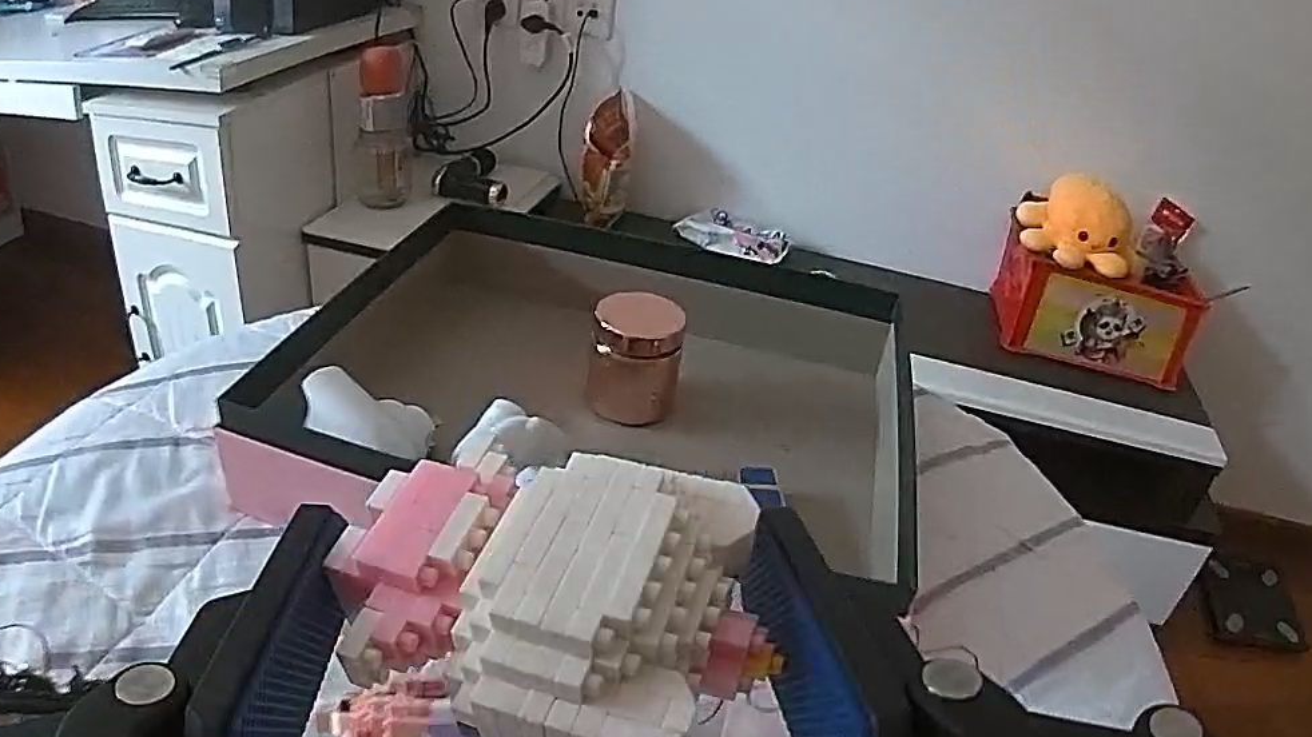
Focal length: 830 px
If a person described the yellow plush as being to the left of the rose-gold jar here, did they make an error?
[a] no [b] yes

[b]

If I drag the rose-gold jar straight toward the yellow plush, which way does it move in the image, left or right?
[a] left [b] right

[b]

If you need the longer item, which of the yellow plush or the rose-gold jar should you not choose?
[a] the rose-gold jar [b] the yellow plush

[a]

Scanned at equal distance, which of the yellow plush or the rose-gold jar would fill fewer pixels of a time-of-flight sensor's image?
[a] the yellow plush [b] the rose-gold jar

[b]

